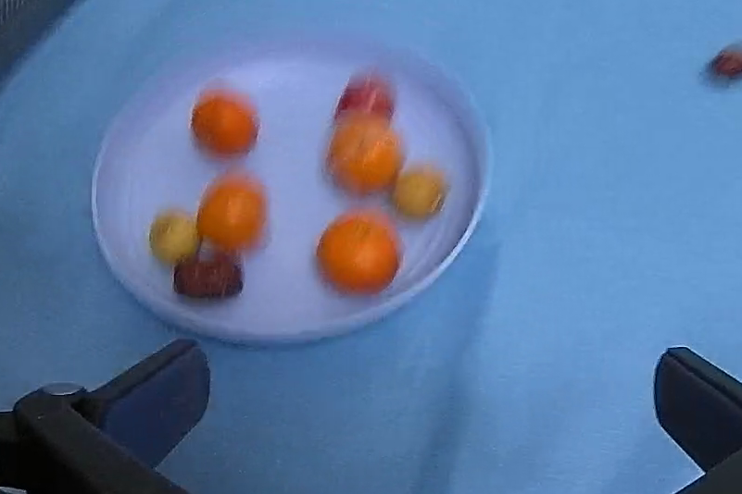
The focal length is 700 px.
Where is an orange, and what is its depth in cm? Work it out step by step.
Pixel: (358, 253)
Endpoints: (317, 252), (400, 252)
Span in the image = 400 - 317 = 83 px
Actual span ≈ 3.7 cm
Depth = focal length * actual span / span in the image = 700 * 3.7 / 83 = 31.2 cm
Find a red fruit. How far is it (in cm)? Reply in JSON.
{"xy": [369, 95], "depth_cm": 36.3}
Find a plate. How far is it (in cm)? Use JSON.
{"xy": [152, 166], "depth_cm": 34.5}
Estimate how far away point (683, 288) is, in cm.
31.6
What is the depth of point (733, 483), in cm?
6.8
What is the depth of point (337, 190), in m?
0.345
